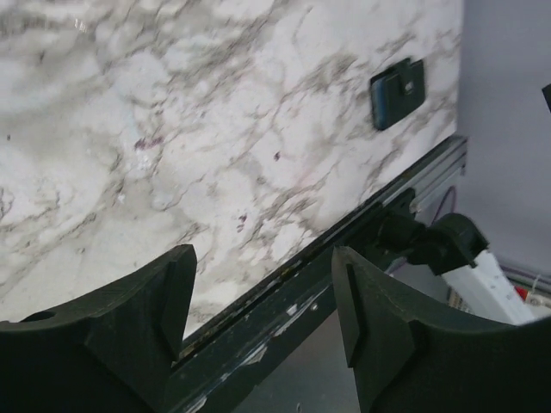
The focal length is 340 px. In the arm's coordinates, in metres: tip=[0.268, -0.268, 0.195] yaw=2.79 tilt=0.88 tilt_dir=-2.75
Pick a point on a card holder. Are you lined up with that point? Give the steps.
Card holder: at (397, 88)
Where the gripper would land if it went straight down: (123, 182)
Error right in the picture: about 0.367 m
Error up in the picture: about 0.077 m
Picture right, in the arm's axes = (cos(yaw), sin(yaw)) = (cos(2.79), sin(2.79)) = (-0.939, 0.344)
Picture up, in the arm's axes = (-sin(yaw), cos(yaw)) = (-0.344, -0.939)
Move = error right * picture right + error up * picture up = 0.367 * (-0.939, 0.344) + 0.077 * (-0.344, -0.939) = (-0.371, 0.054) m
Goal = tip + move = (0.268, -0.268) + (-0.371, 0.054) = (-0.103, -0.214) m
Length of the move = sqrt((-0.371)^2 + 0.054^2) = 0.375 m
Lined up (within 0.02 m)? 0.375 >= 0.02, so no
